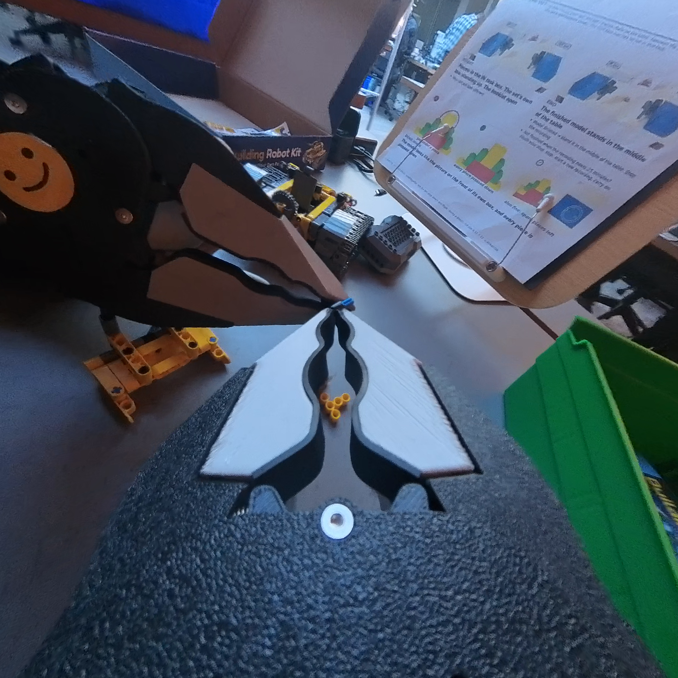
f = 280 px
Q: From where the camera is, is the half-built vehicle model at x=330, y=224 the more distant one compared to the green bin at x=587, y=458? Return JSON.
A: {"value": true}
Q: Which is further off, the stand at x=532, y=147 or the cardboard box at x=275, y=73? Return JSON.
A: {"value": "cardboard box"}
Q: Could you check which is nearer to the camera, point x=205, y=256 or point x=286, y=16? Return JSON.
A: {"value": "point x=205, y=256"}
